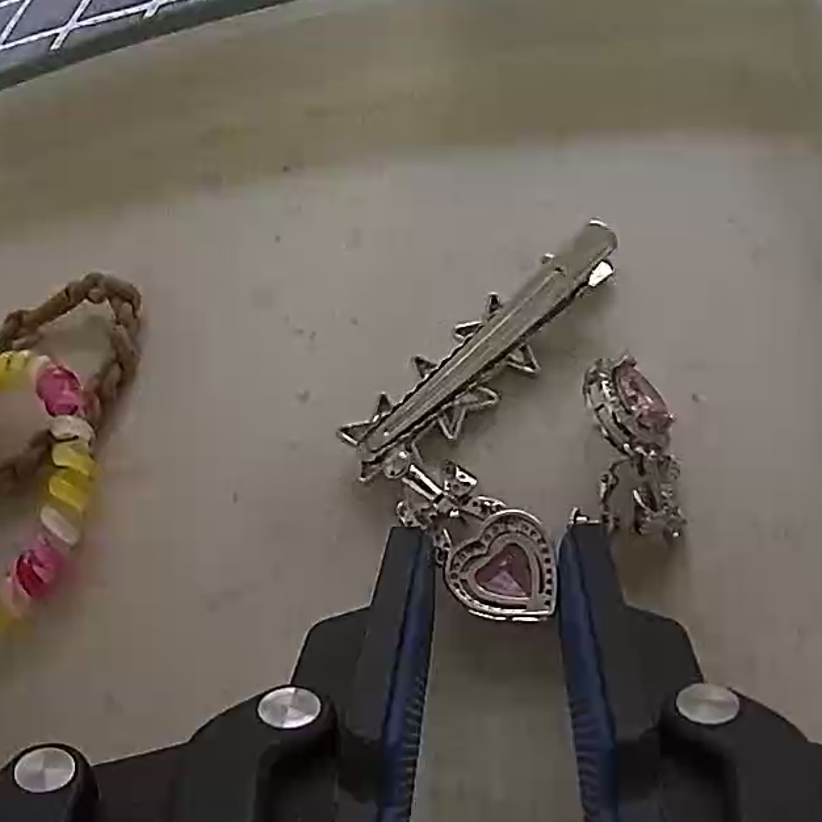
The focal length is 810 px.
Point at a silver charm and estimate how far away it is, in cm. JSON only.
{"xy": [630, 411], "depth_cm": 12.9}
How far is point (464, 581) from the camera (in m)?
0.129
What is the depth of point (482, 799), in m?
0.115
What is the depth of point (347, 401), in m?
0.154
